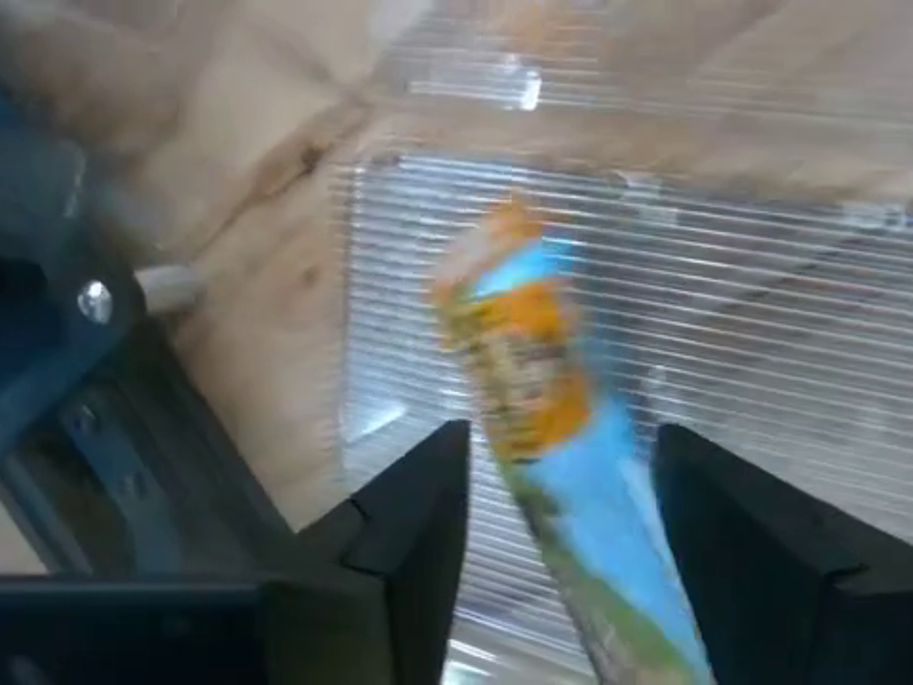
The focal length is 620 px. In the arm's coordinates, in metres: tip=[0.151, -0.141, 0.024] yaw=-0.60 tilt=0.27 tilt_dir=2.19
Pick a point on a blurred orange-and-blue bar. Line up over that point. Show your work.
Blurred orange-and-blue bar: at (531, 381)
Where the gripper would land: (599, 390)
Gap right in the picture ≈ -0.010 m
Gap up in the picture ≈ 0.010 m
Picture right, in the arm's axes = (cos(yaw), sin(yaw)) = (cos(-0.60), sin(-0.60)) = (0.825, -0.565)
Picture up, in the arm's axes = (-sin(yaw), cos(yaw)) = (0.565, 0.825)
Move = gap right × picture right + gap up × picture up = -0.010 × (0.825, -0.565) + 0.010 × (0.565, 0.825) = (-0.003, 0.014) m
New position = tip + move = (0.151, -0.141) + (-0.003, 0.014) = (0.148, -0.127) m
Distance to move = √((-0.003)² + 0.014²) = 0.014 m
Lined up to begin with (within 0.02 m)? 0.014 < 0.02, so yes
